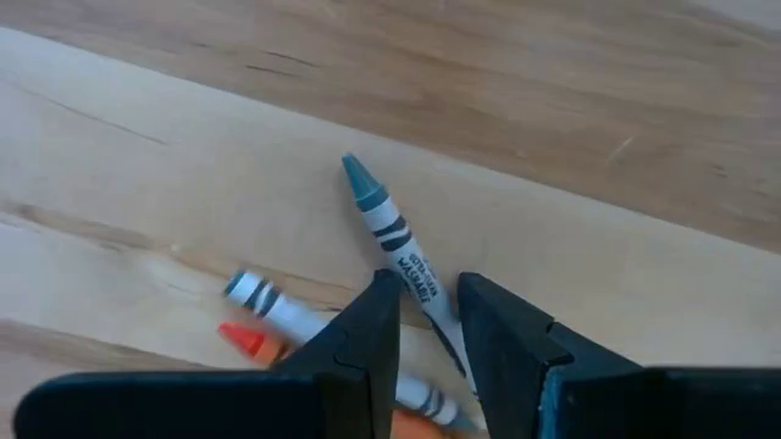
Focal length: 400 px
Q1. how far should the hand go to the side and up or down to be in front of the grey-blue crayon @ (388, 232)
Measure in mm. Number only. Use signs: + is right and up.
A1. (-13, +19)

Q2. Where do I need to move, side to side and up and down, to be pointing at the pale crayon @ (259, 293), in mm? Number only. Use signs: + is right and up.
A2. (-49, -2)

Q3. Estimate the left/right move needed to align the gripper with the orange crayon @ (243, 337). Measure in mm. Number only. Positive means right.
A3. -57

